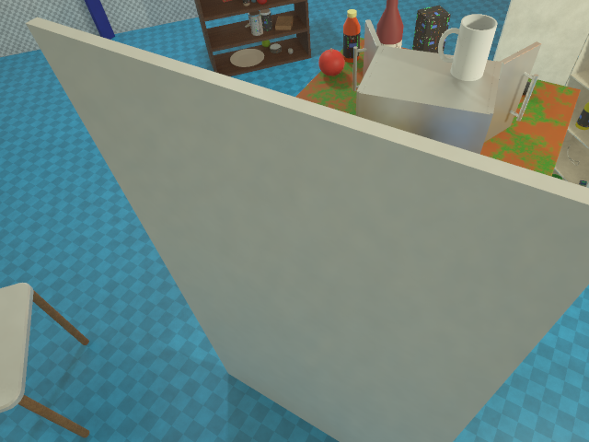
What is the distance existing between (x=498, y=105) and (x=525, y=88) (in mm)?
265

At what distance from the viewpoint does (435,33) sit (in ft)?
4.201

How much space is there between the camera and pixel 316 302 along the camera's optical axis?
78.3cm

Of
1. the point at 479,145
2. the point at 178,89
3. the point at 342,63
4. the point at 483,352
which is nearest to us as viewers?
the point at 178,89

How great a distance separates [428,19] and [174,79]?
97.6cm

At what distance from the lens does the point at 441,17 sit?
1246 mm

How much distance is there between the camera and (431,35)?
1.280 m

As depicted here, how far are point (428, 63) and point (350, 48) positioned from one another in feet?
1.633

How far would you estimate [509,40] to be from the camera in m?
1.663

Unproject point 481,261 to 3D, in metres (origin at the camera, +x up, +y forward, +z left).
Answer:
(-0.045, 0.466, -0.207)

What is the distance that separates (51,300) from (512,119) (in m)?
2.023

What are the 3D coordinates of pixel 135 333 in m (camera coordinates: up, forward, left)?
(-0.484, 1.881, 0.679)

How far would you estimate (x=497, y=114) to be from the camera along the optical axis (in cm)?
109.0

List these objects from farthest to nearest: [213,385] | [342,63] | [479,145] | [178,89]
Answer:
[213,385], [342,63], [479,145], [178,89]

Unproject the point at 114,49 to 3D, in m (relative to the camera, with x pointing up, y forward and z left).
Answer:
(0.223, 0.570, 0.233)

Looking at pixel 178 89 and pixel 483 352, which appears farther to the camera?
pixel 483 352

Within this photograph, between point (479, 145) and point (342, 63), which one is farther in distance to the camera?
point (342, 63)

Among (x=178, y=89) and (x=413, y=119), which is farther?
(x=413, y=119)

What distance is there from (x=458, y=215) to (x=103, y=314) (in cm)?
187.7

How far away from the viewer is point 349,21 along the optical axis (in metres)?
1.356

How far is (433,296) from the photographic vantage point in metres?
0.565

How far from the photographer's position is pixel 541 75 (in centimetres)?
176.6

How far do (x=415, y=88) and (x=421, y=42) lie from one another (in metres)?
0.494
